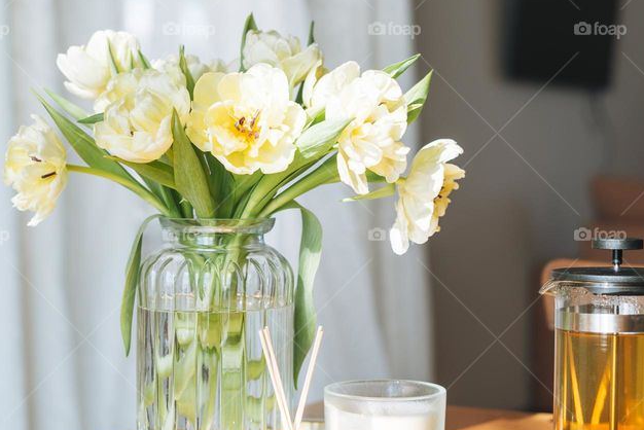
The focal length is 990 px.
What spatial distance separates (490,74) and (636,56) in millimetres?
369

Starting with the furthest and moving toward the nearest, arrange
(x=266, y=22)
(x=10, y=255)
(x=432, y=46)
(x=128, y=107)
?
(x=432, y=46)
(x=266, y=22)
(x=10, y=255)
(x=128, y=107)

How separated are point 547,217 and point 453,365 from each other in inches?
19.0

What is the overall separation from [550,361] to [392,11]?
38.4 inches

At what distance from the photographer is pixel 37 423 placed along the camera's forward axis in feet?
5.45

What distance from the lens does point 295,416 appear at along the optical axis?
96 centimetres

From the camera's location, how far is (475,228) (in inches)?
102

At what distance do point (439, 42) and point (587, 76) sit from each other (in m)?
0.41

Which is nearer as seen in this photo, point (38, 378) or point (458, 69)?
point (38, 378)

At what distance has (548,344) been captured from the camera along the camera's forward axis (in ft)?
8.29

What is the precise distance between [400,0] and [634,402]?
1.88 m

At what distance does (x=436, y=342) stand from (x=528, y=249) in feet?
1.22

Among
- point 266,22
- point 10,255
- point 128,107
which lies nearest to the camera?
point 128,107

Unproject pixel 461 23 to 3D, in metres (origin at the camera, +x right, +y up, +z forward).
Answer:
(0.37, 0.50, 2.60)

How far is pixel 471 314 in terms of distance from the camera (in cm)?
265

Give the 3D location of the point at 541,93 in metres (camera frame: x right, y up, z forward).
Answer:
(0.56, 0.31, 2.52)

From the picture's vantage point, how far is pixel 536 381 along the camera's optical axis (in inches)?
101

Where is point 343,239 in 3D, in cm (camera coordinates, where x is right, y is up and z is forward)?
(5, -6, 240)

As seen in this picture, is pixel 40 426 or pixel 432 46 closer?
pixel 40 426

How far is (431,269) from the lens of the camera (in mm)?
2662

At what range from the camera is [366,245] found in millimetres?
2465

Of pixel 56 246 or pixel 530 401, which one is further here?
pixel 530 401

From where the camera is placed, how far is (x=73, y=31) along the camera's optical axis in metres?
1.74
